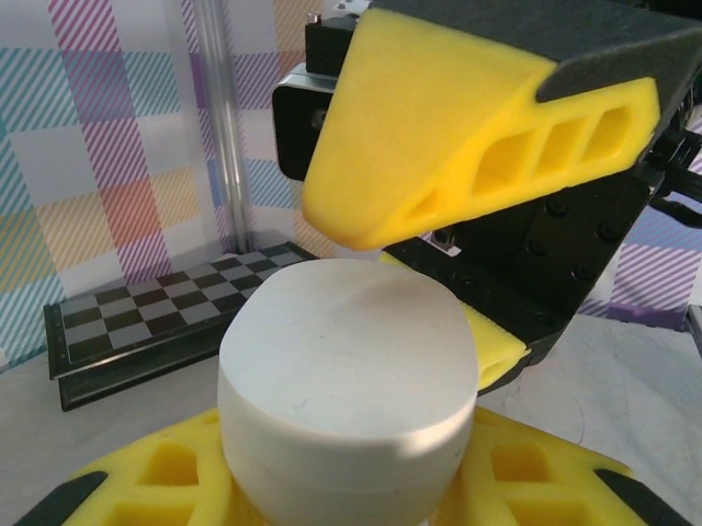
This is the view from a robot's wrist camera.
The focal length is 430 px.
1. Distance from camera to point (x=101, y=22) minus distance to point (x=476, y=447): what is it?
It's 50.0 cm farther away.
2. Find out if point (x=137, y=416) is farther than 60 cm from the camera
No.
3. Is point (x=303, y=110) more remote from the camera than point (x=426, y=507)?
Yes.
